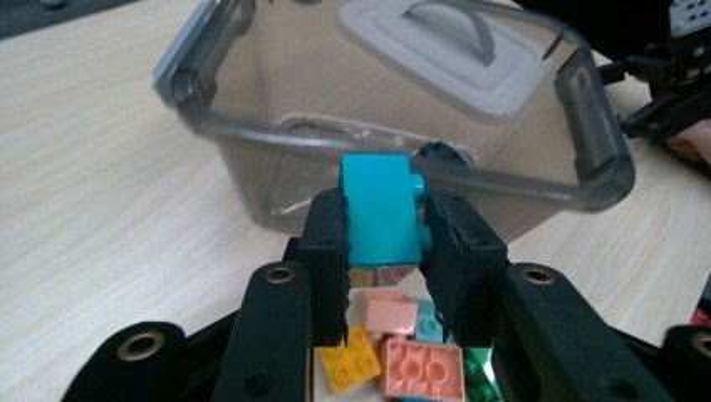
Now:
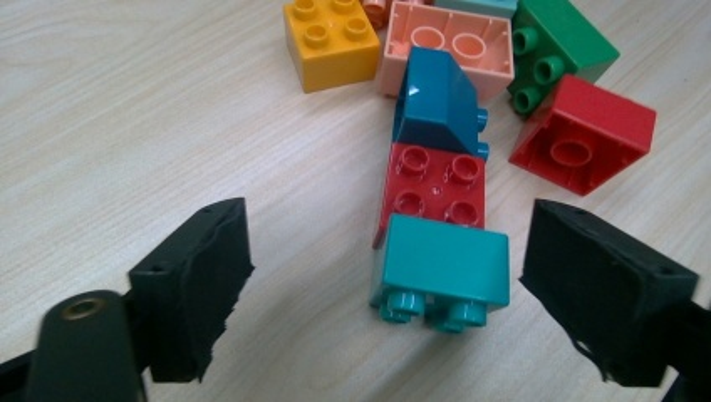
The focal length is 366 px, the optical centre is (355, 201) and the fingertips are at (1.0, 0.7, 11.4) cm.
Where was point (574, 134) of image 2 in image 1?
out of view
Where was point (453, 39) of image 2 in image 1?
[427, 366]
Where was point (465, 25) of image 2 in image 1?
[433, 354]
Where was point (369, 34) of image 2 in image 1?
[375, 365]
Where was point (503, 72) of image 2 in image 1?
[458, 398]
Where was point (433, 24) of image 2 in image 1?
[414, 354]
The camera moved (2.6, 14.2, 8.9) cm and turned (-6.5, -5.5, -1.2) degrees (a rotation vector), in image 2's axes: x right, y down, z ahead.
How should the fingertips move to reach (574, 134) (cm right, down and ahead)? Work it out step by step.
In image 1: out of view, so can't triangulate
Depth ≈ 12.2 cm
Right of the camera = (x − centre x) × depth ÷ focal length = (574 − 355) × 12.2 ÷ 366 = 7.3 cm
Down from the camera = (y − centre y) × depth ÷ focal length = (134 − 201) × 12.2 ÷ 366 = -2.2 cm
Offset = (right, down, depth) − fingertips = (7.3, -2.2, 12.2) − (1.0, 0.7, 11.4) = (6.3, -2.9, 0.8) cm
Would the fingertips close on that exact spot? no
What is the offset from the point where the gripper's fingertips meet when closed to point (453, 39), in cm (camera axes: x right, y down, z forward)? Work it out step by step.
In image 1: (427, 366)
Lens distortion: small
With the camera's turn undone = (427, 366) rotated by (6.5, 5.5, 1.2) degrees = (457, 323)
Disparity in y = 323 − 39 = 284 px
Pixels from centre = 323 − 201 = 122 px
Depth = (focal length × move down − pixels from centre × move ahead) ÷ disparity = (366 × 14.2 − 122 × 8.9) ÷ 284 = (5197.2 − 1085.8) ÷ 284 = 4111.4 ÷ 284 = 14.5 cm
Right of the camera = (x − centre x) × depth ÷ focal length = (453 − 355) × 14.5 ÷ 366 = 3.9 cm
Down from the camera = (y − centre y) × depth ÷ focal length = (39 − 201) × 14.5 ÷ 366 = -6.4 cm
Offset = (right, down, depth) − fingertips = (3.9, -6.4, 14.5) − (1.0, 0.7, 11.4) = (2.9, -7.1, 3.1) cm
Would the fingertips close on that exact spot? no
